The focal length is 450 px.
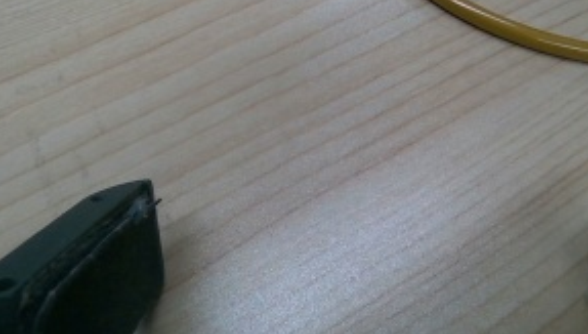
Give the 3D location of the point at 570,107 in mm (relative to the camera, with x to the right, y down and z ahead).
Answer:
(77, -17, 117)

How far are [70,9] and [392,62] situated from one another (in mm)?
103

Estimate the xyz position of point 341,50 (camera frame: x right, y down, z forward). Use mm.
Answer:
(14, -35, 131)

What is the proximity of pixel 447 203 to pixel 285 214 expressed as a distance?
0.133 feet

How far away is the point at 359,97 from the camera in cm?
12.3

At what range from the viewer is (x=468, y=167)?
113 millimetres

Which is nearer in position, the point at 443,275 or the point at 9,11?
the point at 443,275

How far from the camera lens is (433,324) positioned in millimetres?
96

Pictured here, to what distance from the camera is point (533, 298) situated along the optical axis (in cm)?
9.7

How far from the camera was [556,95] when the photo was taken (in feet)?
0.388

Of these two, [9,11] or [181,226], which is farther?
[9,11]

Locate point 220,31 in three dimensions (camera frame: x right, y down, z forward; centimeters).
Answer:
(-2.2, -4.1, 13.7)

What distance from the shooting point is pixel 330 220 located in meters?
0.109

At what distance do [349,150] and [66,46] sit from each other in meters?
0.091

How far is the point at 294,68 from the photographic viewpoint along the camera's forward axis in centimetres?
12.9

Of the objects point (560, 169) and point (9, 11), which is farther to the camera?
point (9, 11)

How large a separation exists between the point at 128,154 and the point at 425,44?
9.0 cm

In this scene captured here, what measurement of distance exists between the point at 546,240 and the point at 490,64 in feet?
0.171

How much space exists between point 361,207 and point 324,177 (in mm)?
13

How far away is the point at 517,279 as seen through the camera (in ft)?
0.324

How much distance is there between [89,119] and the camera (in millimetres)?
125
